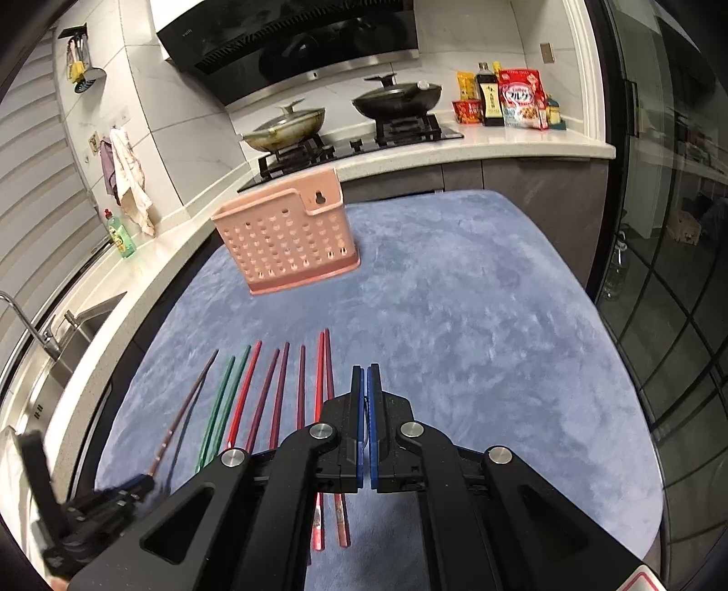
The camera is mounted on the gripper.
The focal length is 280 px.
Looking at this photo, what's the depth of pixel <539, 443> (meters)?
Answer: 0.180 meters
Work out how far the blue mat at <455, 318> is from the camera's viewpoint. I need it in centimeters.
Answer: 30.2 centimeters
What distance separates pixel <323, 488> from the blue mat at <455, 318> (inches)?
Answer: 10.3 inches
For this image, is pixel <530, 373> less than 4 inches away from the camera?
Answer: no
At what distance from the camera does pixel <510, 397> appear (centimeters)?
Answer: 21.9 centimeters
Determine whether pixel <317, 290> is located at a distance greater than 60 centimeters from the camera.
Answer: no
